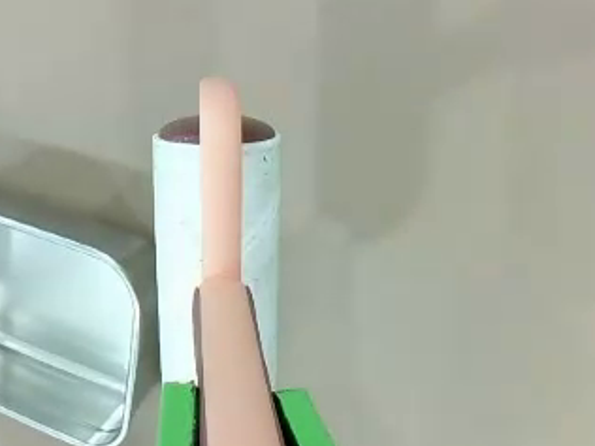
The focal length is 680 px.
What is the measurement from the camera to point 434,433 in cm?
36.9

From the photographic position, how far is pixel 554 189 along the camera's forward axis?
12.49 inches

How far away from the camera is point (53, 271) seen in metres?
0.408

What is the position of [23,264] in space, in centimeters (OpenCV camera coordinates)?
(-17.6, 2.6, 41.3)

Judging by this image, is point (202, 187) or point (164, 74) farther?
point (164, 74)

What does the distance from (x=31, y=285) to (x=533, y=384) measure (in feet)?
1.021

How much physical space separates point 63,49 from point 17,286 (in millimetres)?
159

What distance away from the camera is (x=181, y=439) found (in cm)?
12.3

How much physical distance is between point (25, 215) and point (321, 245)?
0.543 ft

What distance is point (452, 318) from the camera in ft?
1.143

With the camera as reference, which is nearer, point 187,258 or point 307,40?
point 187,258

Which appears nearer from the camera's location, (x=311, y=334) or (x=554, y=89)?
(x=554, y=89)

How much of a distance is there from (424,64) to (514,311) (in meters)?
0.133

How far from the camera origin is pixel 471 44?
1.013 feet

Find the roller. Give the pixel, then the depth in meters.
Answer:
[211, 236], 0.186 meters

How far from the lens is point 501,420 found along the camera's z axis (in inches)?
14.05

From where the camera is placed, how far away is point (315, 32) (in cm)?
32.6

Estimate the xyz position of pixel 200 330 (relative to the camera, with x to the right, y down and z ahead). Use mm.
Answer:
(-23, 25, 158)
